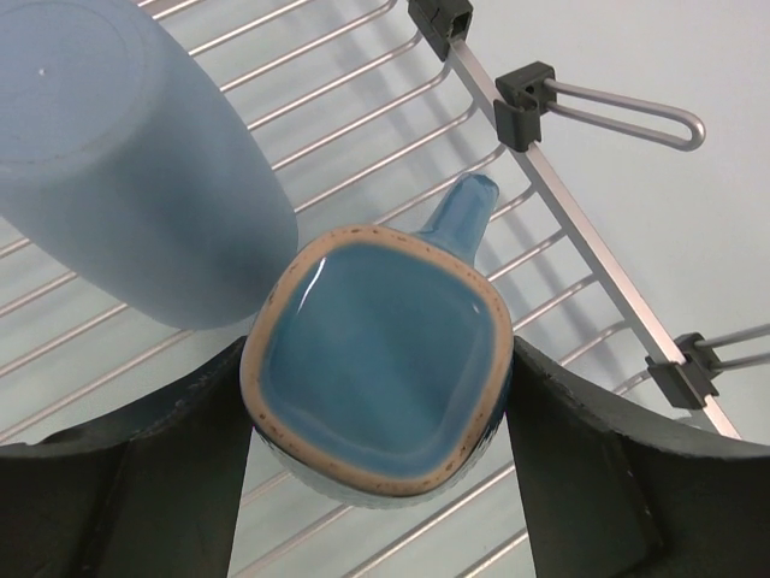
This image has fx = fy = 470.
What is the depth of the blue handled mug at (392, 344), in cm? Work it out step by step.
Real span: about 5.4 cm
Endpoints: (242, 360), (511, 332)
Span in pixels = sqrt((511 - 242)^2 + (360 - 332)^2) = 270 px
Distance = focal length * real span / span in pixels = 470 * 5.4 / 270 = 9.4 cm
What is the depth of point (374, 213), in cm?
25.5
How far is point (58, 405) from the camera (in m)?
0.22
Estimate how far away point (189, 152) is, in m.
0.11
